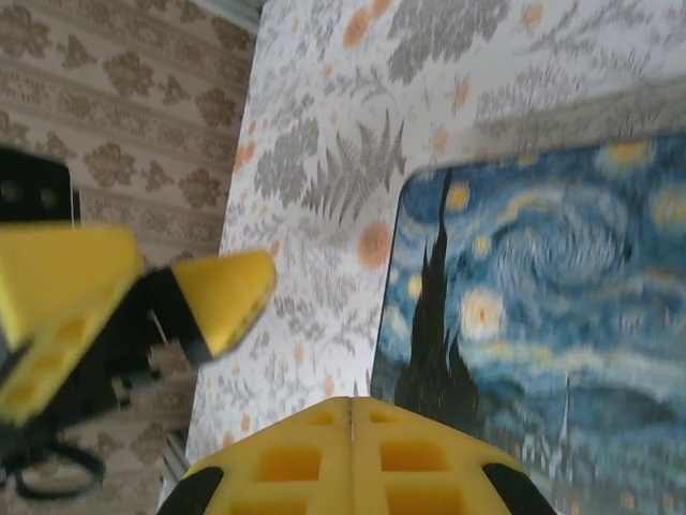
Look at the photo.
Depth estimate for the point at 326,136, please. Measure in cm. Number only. 43.9
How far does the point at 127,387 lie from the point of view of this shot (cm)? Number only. 20.3
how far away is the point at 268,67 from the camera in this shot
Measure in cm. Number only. 59.9
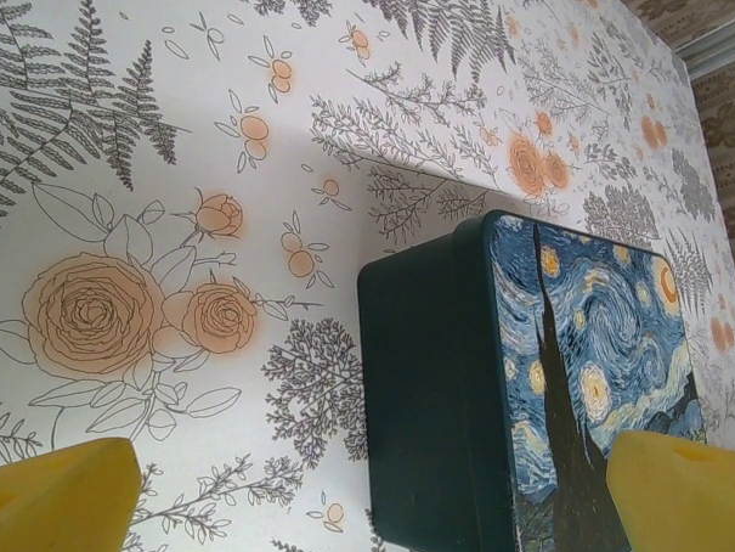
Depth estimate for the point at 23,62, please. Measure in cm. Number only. 15.1
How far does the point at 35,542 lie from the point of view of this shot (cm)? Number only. 6.6
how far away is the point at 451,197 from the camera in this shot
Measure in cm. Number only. 27.6
